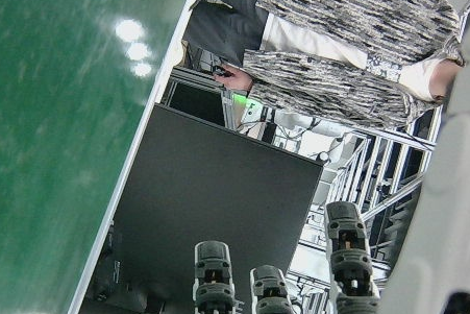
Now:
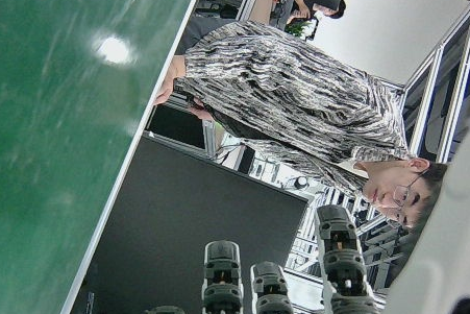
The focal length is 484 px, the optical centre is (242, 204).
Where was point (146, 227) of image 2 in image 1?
[166, 196]
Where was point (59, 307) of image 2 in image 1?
[85, 258]
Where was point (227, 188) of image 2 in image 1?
[243, 155]
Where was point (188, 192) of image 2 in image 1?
[205, 160]
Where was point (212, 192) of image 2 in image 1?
[228, 159]
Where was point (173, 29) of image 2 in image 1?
out of view
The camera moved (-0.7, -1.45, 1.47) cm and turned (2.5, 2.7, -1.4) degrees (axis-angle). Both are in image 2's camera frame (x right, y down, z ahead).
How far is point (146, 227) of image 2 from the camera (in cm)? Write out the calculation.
Same point in image 1: (166, 196)
Lens distortion: small
Without the rotation = (166, 196) rotated by (-2.5, -2.7, 1.4) degrees = (142, 215)
Disparity in y = 215 - 227 = -12 px
Pixels from centre = 215 - 204 = 11 px
Depth = (focal length · move down - pixels from centre · move ahead) / disparity = (484 · (-1.45) - 11 · 1.47) / (-12) = (-701.8 - 16.17) / (-12) = -717.97 / (-12) = 59.8 cm
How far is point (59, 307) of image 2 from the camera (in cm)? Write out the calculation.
Same point in image 1: (85, 258)
Lens distortion: small
Without the rotation = (85, 258) rotated by (-2.5, -2.7, 1.4) degrees = (57, 276)
Disparity in y = 276 - 307 = -31 px
Pixels from centre = 276 - 204 = 72 px
Depth = (focal length · move down - pixels from centre · move ahead) / disparity = (484 · (-1.45) - 72 · 1.47) / (-31) = (-701.8 - 105.84) / (-31) = -807.64 / (-31) = 26.1 cm
